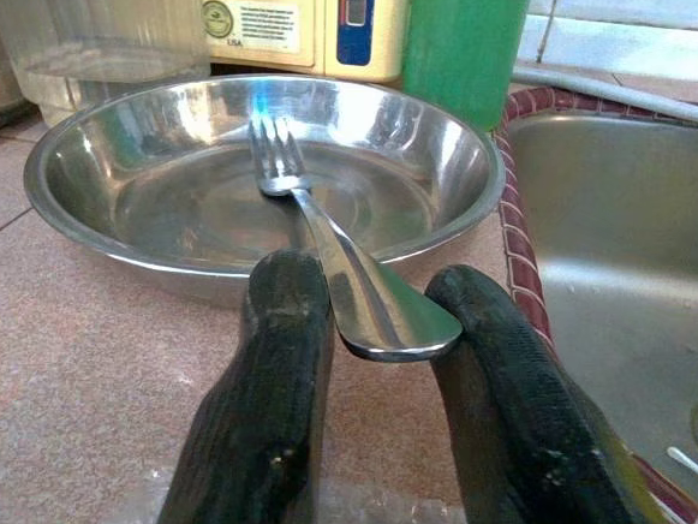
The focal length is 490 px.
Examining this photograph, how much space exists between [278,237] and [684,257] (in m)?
0.362

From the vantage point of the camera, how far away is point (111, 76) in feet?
0.759

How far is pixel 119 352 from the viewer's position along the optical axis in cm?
13.5

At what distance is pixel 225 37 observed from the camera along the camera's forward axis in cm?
27.3

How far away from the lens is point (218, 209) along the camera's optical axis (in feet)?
0.652

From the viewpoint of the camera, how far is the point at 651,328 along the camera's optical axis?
38.1 centimetres

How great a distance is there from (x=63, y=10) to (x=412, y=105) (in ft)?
0.538

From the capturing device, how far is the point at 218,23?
269 millimetres

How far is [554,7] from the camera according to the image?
38.9 centimetres

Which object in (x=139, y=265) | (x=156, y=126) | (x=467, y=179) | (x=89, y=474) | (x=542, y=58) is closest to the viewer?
(x=89, y=474)

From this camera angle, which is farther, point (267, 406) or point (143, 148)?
point (143, 148)

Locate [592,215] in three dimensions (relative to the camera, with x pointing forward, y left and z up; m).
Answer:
(0.384, -0.193, 0.037)

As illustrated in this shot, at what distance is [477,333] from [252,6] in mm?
246

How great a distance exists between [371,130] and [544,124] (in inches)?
6.66

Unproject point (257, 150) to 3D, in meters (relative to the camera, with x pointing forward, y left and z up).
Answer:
(0.224, 0.042, 0.051)

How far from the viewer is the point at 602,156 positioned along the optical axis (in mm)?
356

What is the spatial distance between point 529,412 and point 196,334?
105mm

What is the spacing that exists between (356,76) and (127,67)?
0.118 m

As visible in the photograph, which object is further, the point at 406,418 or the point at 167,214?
the point at 167,214

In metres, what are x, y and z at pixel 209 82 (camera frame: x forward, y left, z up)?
(0.221, 0.064, 0.082)

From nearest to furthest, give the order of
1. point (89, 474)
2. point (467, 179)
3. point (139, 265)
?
point (89, 474), point (139, 265), point (467, 179)

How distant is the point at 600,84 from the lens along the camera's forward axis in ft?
1.123

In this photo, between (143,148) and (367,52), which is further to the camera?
(367,52)
